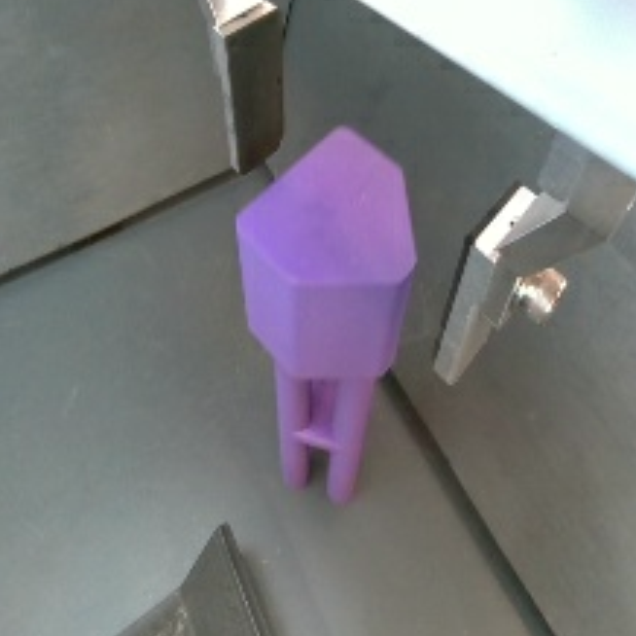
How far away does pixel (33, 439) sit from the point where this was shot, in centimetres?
26.5
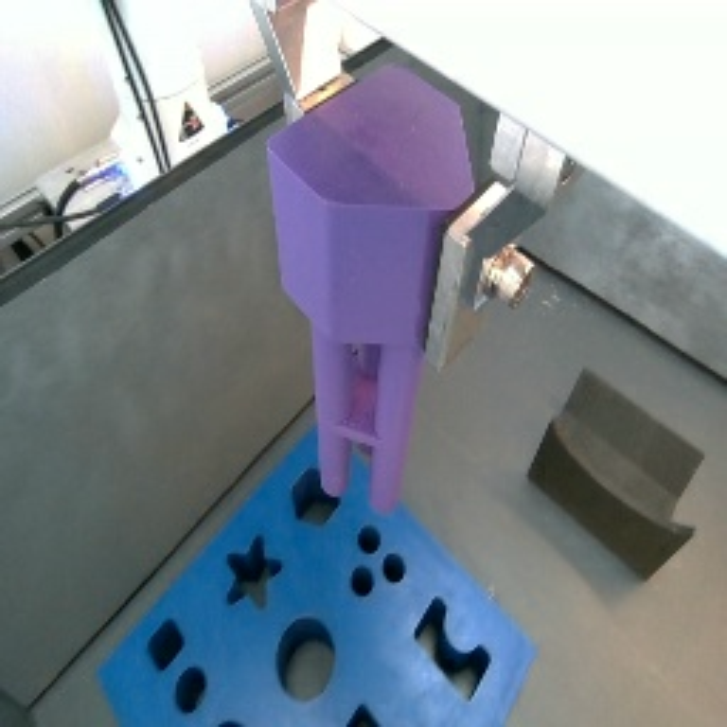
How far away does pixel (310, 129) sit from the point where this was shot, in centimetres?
13.8
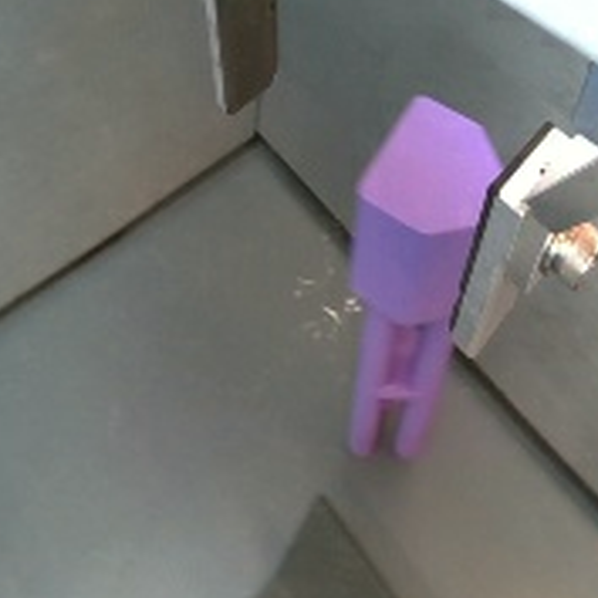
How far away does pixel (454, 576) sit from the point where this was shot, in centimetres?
27.0
